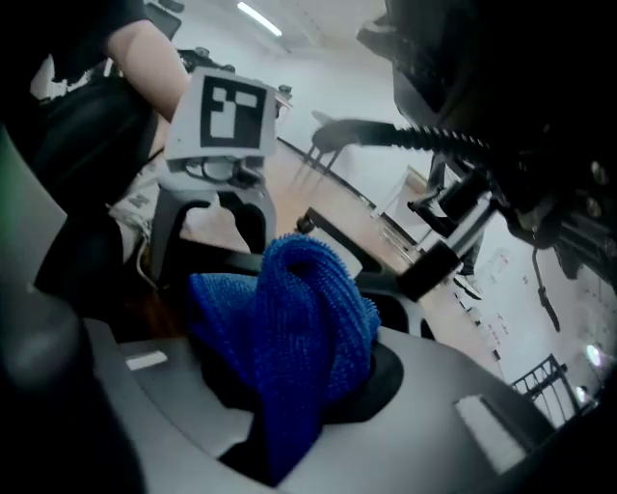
<question>Depth to the point at (x=295, y=146), please.
A) 1.35 metres
B) 2.51 metres</question>
<answer>B</answer>
<question>Calculate the distance from the blue cloth at (x=295, y=317) to the point at (x=323, y=330). Answer in m.</question>
<answer>0.01 metres</answer>
<question>Depth reading at the blue cloth at (x=295, y=317)?
A) 0.03 metres
B) 0.05 metres</question>
<answer>B</answer>
<question>Who is nearer to the camera, the point at (x=311, y=161) or the point at (x=323, y=330)?
A) the point at (x=311, y=161)
B) the point at (x=323, y=330)</question>
<answer>B</answer>
